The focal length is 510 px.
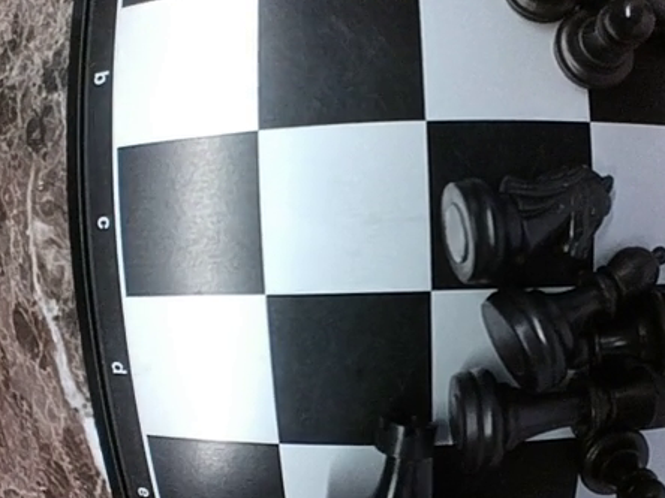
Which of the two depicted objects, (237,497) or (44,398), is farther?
(44,398)

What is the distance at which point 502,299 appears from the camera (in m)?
0.079

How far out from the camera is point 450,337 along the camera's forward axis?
0.094 m

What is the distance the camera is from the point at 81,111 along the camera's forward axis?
10.2 cm

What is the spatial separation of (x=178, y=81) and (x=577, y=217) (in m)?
0.080

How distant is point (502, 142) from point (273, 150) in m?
0.043

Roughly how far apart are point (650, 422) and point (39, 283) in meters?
0.150

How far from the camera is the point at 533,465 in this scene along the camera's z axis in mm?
93

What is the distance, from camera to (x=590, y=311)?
3.10 inches

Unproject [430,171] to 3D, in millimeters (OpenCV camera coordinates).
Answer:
(18, -14, 92)

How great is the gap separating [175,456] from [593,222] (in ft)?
0.324

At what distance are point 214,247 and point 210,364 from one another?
0.94 inches

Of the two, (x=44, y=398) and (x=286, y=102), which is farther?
(x=44, y=398)

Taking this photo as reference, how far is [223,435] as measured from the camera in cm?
10.3

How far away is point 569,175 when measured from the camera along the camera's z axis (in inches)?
3.26

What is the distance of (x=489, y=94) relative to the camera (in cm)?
8.9

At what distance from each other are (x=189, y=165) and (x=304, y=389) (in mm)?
50

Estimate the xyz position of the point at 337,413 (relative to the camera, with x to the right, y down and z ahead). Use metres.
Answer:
(0.001, 0.033, 0.098)

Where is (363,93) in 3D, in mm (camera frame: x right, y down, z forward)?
(5, -29, 93)

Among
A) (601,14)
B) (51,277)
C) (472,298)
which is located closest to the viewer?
(601,14)

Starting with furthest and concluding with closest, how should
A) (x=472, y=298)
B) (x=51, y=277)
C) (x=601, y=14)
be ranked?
(x=51, y=277)
(x=472, y=298)
(x=601, y=14)

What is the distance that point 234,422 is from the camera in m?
0.102

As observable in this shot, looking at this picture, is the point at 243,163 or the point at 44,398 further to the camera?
the point at 44,398
